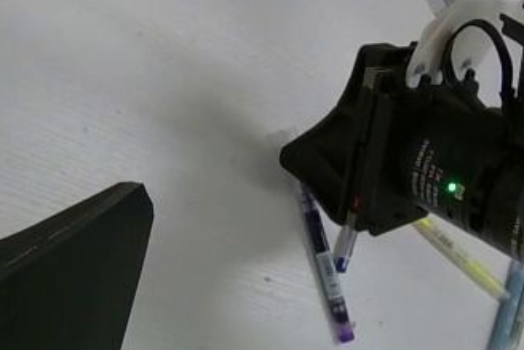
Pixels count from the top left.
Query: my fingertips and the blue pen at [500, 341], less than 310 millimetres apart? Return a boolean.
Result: False
